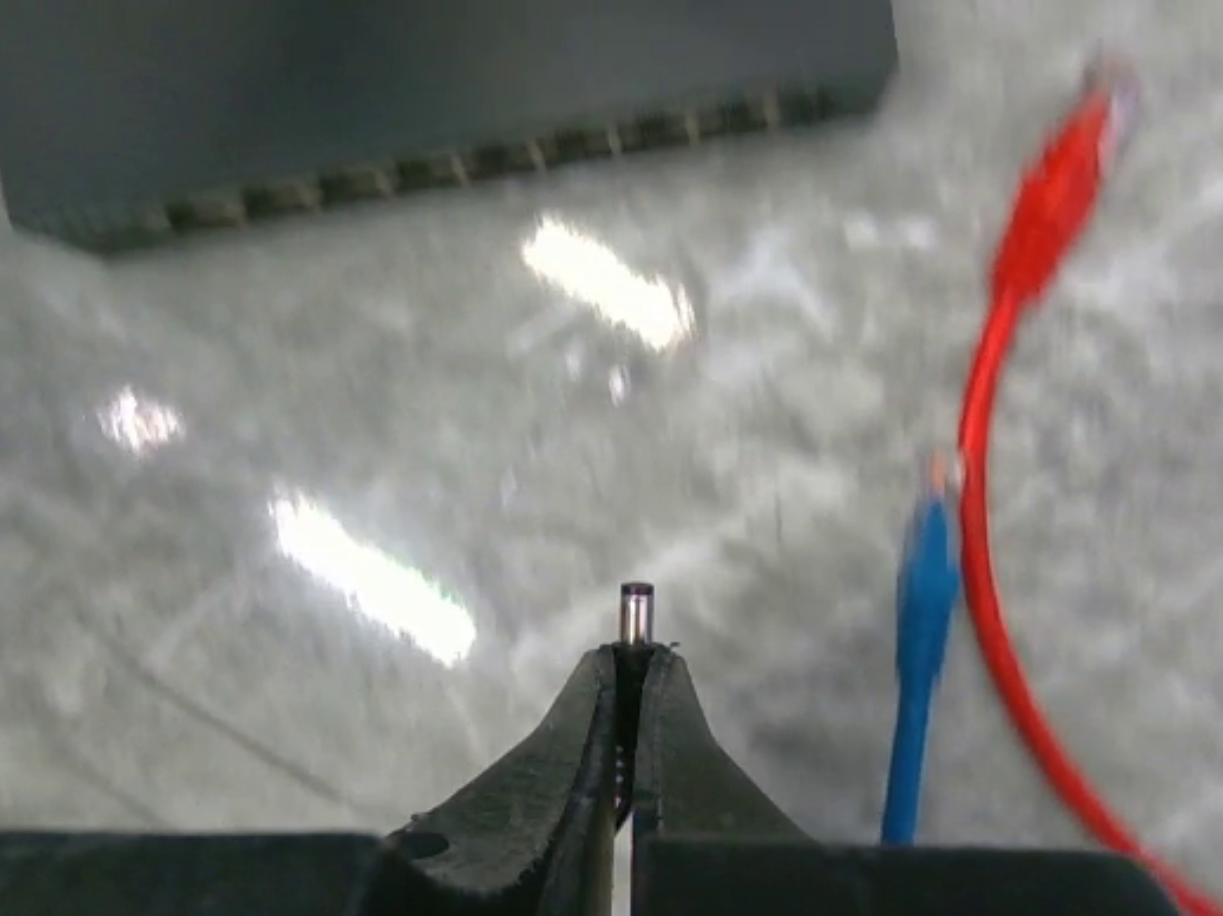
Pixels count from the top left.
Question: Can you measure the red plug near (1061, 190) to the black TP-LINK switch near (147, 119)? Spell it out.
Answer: sixteen centimetres

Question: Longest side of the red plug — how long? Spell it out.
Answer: five centimetres

